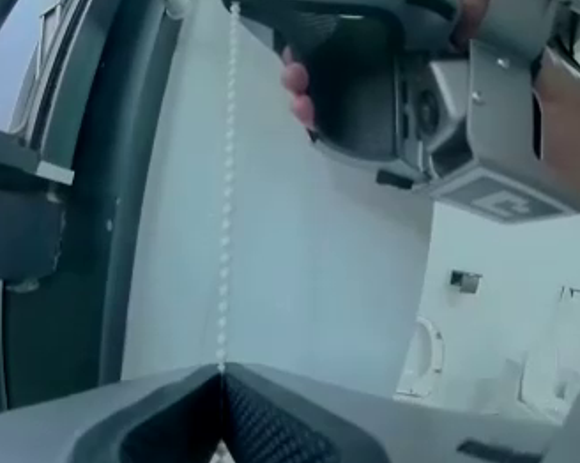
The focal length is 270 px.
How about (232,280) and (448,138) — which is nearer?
(448,138)

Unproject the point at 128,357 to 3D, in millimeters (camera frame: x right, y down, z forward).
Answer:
(-139, 116, 194)

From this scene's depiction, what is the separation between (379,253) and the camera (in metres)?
0.202

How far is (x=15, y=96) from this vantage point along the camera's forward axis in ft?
0.527

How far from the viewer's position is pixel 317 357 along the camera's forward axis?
19.9 cm

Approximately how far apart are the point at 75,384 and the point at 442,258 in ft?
6.651

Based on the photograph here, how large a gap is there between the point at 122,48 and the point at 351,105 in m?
0.197

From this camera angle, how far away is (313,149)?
20.4 centimetres

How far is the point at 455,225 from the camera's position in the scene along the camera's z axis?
1793 millimetres

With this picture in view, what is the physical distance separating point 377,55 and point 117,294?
0.762 ft

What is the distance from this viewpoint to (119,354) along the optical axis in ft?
0.603

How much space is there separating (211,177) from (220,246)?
0.185ft

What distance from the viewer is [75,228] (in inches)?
6.40

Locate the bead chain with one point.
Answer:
(227,193)

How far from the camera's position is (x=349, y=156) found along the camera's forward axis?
0.462 ft

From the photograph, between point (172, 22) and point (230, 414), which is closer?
point (230, 414)

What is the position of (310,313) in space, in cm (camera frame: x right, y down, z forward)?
(1.7, 6.2, 20.0)
